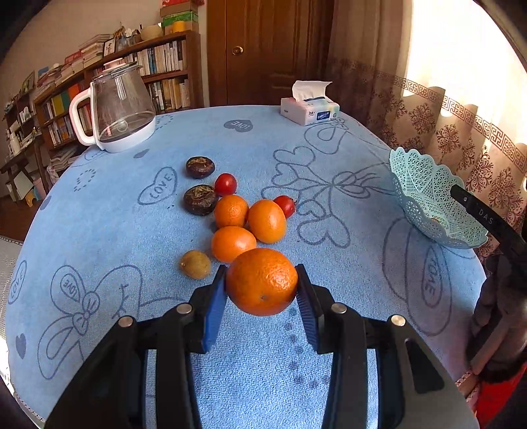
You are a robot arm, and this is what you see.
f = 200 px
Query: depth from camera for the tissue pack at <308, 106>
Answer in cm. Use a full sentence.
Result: The range from the camera to the tissue pack at <308, 106> is 40 cm.
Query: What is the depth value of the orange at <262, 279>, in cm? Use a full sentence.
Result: The camera is separated from the orange at <262, 279> by 9 cm.
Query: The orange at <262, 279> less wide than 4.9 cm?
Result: Yes
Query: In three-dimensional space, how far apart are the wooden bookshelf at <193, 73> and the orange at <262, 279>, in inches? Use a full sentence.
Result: From the wooden bookshelf at <193, 73> to the orange at <262, 279> it is 52 in.
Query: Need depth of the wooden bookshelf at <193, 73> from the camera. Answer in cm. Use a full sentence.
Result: The estimated depth of the wooden bookshelf at <193, 73> from the camera is 95 cm.
